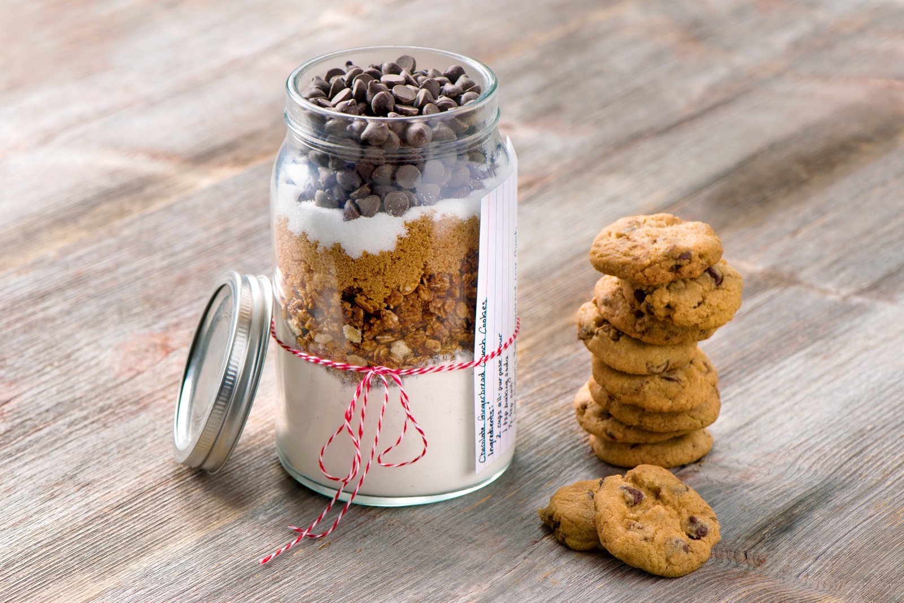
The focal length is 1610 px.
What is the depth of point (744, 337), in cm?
77.7
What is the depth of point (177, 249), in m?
0.857
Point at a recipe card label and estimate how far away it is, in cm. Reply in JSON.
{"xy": [495, 320], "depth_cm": 64.7}
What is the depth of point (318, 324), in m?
0.637
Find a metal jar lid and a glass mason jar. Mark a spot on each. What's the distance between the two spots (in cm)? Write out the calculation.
Metal jar lid: at (221, 372), depth ≈ 65.7 cm
Glass mason jar: at (394, 270), depth ≈ 61.4 cm
Gap in the image plane ≈ 8.3 cm
Depth gap = 65.7 - 61.4 = 4.3 cm
Straight-line distance = √(gap in the image plane² + depth gap²) = √(8.3² + 4.3²) = 9.3 cm
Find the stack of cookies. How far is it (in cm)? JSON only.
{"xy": [653, 340], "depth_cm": 64.8}
